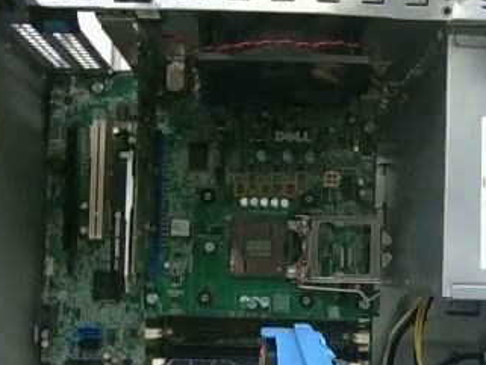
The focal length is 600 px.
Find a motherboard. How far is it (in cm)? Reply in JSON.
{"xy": [205, 224], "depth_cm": 44.5}
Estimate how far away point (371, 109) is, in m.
0.448
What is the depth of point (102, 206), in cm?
43.2
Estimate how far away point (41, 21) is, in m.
0.316
